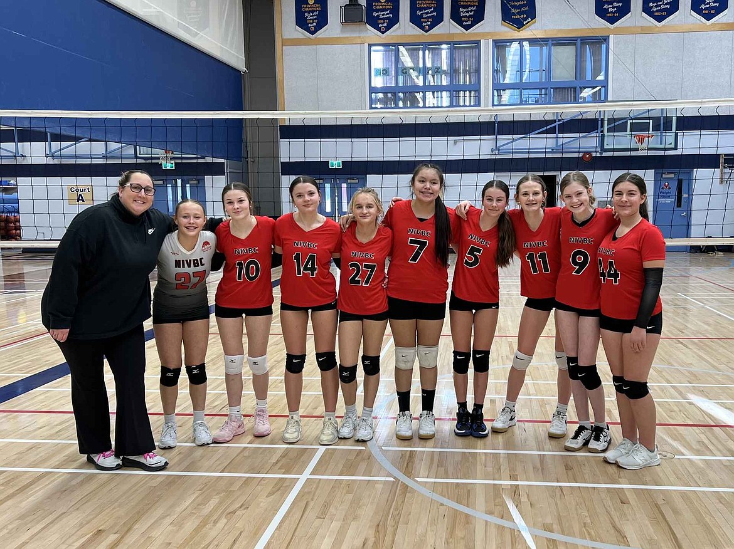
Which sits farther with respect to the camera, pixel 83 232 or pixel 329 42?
pixel 329 42

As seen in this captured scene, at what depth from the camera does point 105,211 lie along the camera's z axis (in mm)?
2824

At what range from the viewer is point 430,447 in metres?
3.31

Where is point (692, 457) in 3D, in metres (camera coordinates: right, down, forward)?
(1.79, 1.00, 3.14)

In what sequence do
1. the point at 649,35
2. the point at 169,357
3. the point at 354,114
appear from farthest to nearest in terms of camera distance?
1. the point at 649,35
2. the point at 354,114
3. the point at 169,357

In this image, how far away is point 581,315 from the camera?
310cm

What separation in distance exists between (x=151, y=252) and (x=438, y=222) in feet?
5.10

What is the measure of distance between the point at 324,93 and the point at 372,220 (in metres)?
12.1

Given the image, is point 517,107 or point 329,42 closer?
point 517,107

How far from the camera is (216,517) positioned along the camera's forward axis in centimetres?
256

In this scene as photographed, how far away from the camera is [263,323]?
333 cm

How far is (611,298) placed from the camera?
2.86 metres

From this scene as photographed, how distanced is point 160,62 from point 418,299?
31.2 feet

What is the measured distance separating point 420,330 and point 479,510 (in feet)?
3.48

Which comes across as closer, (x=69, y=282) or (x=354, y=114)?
(x=69, y=282)

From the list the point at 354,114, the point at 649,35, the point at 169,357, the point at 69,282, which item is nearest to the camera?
the point at 69,282

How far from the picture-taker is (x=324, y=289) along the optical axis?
325 cm

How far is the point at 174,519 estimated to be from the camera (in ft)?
8.38

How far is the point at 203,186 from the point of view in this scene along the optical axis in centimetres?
1444

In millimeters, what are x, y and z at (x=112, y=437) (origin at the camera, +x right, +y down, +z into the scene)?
(-1539, 985, 3453)

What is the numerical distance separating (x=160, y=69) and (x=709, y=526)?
36.2 feet

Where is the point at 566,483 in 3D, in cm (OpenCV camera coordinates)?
(100, 104, 285)

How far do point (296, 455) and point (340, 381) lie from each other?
49 centimetres
